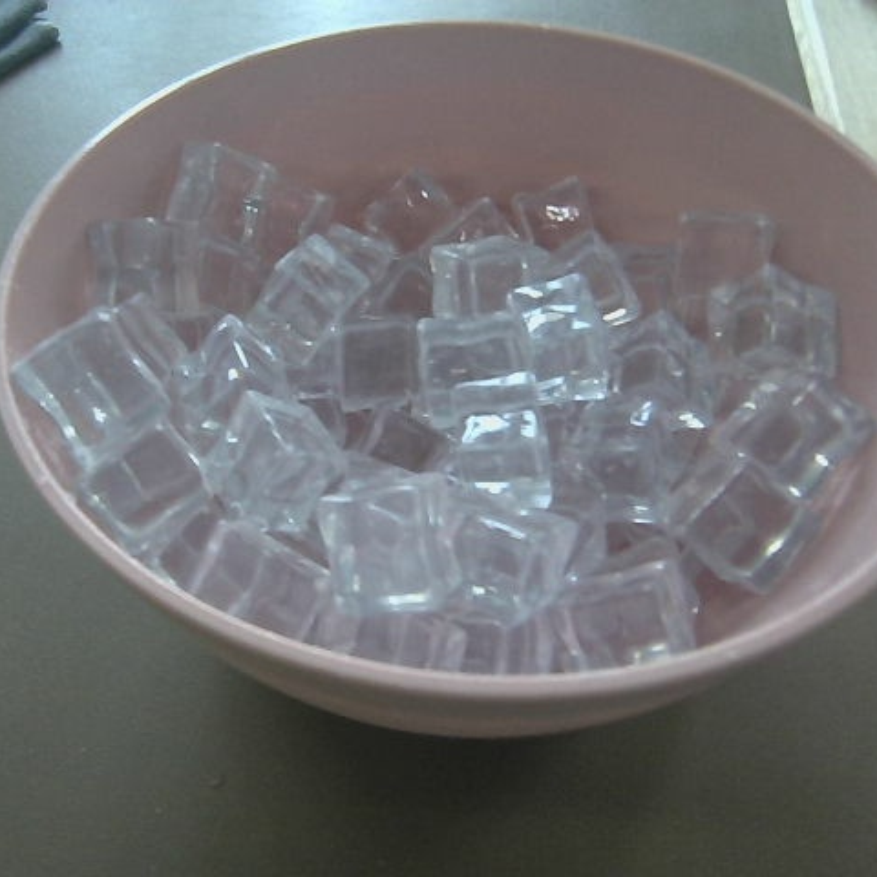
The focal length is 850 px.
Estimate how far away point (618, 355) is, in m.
0.212
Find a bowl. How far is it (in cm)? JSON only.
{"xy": [505, 108], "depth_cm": 26.2}
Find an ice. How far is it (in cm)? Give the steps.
Location: (274, 461)
Edge pixels: (225, 433), (322, 492)
Span in the image = √((322 - 225)² + (492 - 433)²) = 114 px
Physical span ≈ 2.6 cm
Depth = focal length · physical span / span in the image = 850 · 2.6 / 114 = 19.4 cm
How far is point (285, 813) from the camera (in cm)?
20.5
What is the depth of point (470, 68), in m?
0.257
